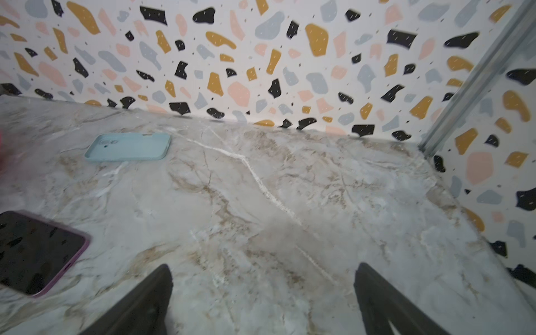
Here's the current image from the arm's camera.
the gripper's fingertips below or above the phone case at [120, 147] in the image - below
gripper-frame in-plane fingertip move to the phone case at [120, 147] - left 303 mm / down 58 mm
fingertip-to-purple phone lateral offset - left 294 mm
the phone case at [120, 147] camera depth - 399 mm
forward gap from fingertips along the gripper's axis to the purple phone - 119 mm
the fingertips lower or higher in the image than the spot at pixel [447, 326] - higher
